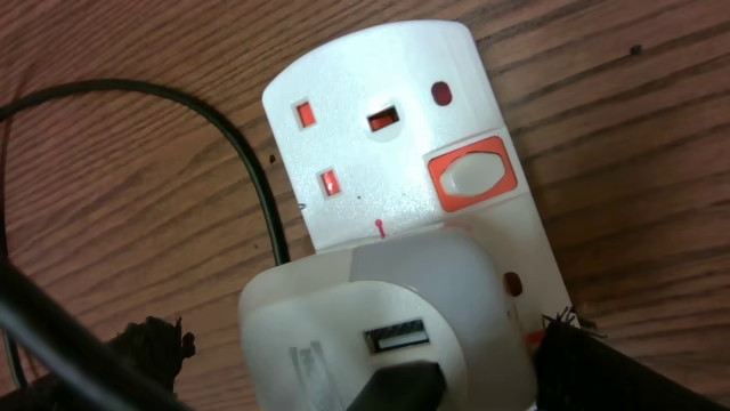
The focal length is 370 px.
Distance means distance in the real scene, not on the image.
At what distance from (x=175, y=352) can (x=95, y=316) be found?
0.139m

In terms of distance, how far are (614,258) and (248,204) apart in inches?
5.19

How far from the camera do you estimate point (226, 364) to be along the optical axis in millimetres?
167

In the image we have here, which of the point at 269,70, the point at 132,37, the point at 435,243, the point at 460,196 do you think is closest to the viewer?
the point at 435,243

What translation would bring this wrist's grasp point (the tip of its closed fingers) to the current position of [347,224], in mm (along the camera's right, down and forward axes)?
(-4, -29, 16)

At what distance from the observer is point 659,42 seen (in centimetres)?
10.3

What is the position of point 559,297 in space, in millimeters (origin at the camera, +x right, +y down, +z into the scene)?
(54, 26, 101)

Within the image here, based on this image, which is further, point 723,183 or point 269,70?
point 269,70

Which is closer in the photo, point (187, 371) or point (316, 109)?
point (316, 109)

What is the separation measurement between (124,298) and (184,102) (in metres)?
0.105

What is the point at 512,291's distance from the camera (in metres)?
0.098

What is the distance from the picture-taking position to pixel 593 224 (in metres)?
0.113

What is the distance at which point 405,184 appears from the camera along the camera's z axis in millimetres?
104

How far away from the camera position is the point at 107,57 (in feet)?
0.558

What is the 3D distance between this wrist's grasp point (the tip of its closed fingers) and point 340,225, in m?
0.034

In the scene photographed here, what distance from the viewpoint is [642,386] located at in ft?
0.206

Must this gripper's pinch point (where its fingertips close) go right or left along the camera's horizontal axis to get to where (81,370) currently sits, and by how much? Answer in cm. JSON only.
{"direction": "left", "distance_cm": 3.1}

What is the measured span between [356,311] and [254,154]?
0.094 meters

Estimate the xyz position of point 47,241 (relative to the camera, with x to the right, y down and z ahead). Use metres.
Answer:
(-0.171, 0.020, 0.199)

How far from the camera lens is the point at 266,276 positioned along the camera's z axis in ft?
0.303

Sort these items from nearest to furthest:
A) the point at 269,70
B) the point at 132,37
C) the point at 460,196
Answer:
the point at 460,196 < the point at 269,70 < the point at 132,37

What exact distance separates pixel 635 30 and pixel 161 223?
192mm

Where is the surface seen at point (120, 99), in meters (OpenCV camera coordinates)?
(-0.112, -0.048, 0.170)

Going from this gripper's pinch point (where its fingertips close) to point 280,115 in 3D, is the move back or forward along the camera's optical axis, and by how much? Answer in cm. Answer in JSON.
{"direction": "forward", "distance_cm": 2.1}

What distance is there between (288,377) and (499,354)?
47 mm

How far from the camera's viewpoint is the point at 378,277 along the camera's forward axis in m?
0.076
